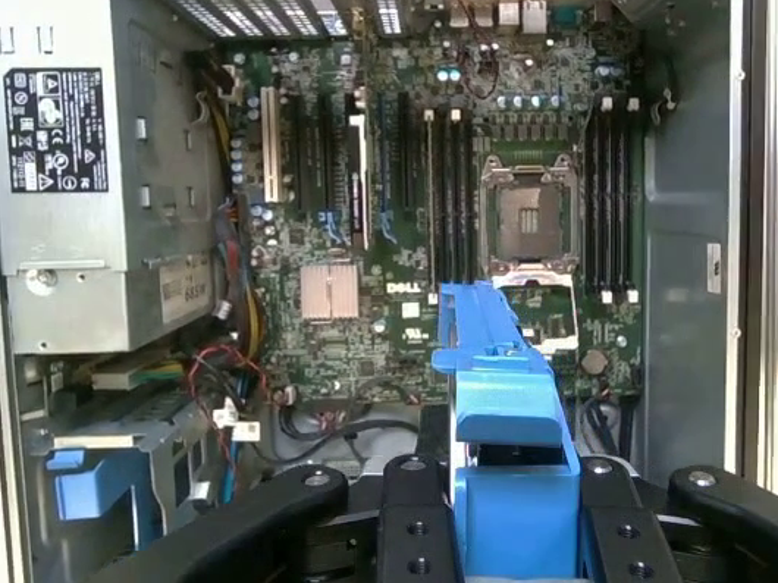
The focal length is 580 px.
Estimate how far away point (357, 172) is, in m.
0.39
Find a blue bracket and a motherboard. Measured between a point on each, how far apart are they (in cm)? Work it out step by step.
Blue bracket: pixel (508, 406), depth ≈ 11.0 cm
Motherboard: pixel (394, 178), depth ≈ 45.6 cm
Offset across the image ≈ 10.1 cm
Depth offset = 45.6 − 11.0 = 34.6 cm
Total distance = √(offset across the image² + depth offset²) = √(10.1² + 34.6²) = 36.0 cm
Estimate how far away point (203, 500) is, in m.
0.38
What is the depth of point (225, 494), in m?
0.39
